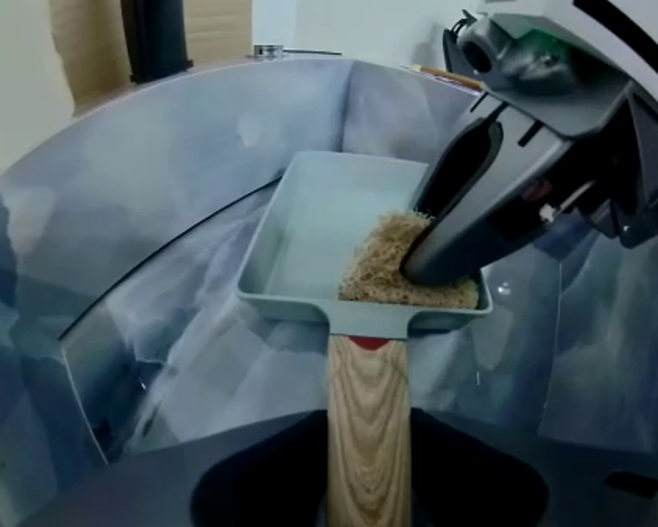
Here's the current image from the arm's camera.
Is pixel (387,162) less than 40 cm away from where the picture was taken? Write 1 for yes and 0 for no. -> 1
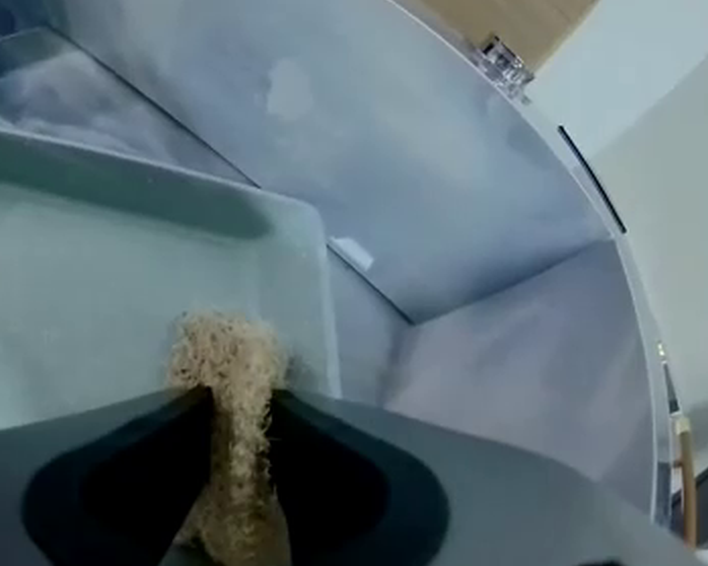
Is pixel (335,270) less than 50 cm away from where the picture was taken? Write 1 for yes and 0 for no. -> 1
